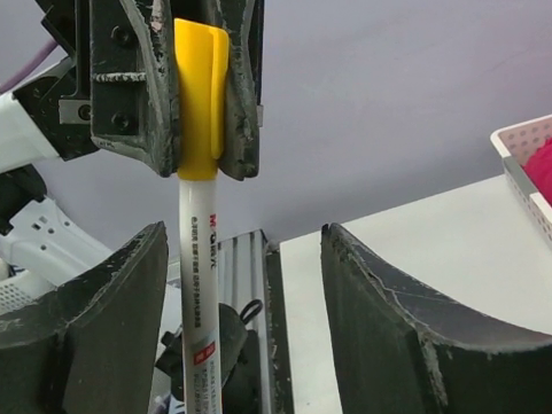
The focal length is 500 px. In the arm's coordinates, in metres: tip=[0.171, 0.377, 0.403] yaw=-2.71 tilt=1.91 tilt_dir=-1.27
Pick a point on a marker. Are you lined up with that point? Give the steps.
Marker: pixel (199, 39)
Where the gripper would land if lowered vertically: (243, 231)
Offset right in the picture ≈ 0.009 m, ignoring height (the point only appears left of the landing spot because of the viewpoint)
Offset up in the picture ≈ 0.003 m
Picture right, in the arm's axes = (cos(yaw), sin(yaw)) = (cos(-2.71), sin(-2.71)) = (-0.908, -0.418)
Picture up, in the arm's axes = (-sin(yaw), cos(yaw)) = (0.418, -0.908)
Move = offset right × picture right + offset up × picture up = 0.009 × (-0.908, -0.418) + 0.003 × (0.418, -0.908) = (-0.007, -0.006) m
Target = tip + move = (0.171, 0.377) + (-0.007, -0.006) = (0.164, 0.371) m
Length of the move = √((-0.007)² + (-0.006)²) = 0.009 m
Lined up (within 0.02 m)? 0.009 < 0.02, so yes
